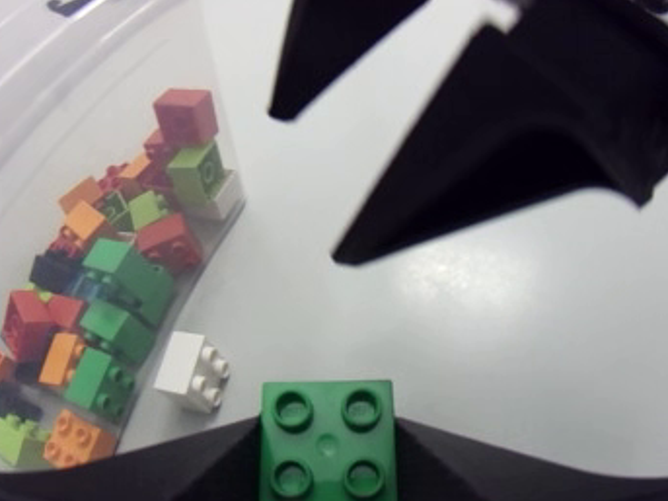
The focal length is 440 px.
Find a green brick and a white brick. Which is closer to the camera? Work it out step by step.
Green brick: at (330, 445), depth: about 9.8 cm
White brick: at (193, 369), depth: about 20.3 cm
Compare the depths: 9.8 < 20.3
Answer: green brick
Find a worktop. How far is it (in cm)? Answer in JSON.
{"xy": [559, 385], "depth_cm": 19.7}
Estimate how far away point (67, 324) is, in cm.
17.0
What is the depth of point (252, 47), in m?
0.43
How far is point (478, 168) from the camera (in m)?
0.09
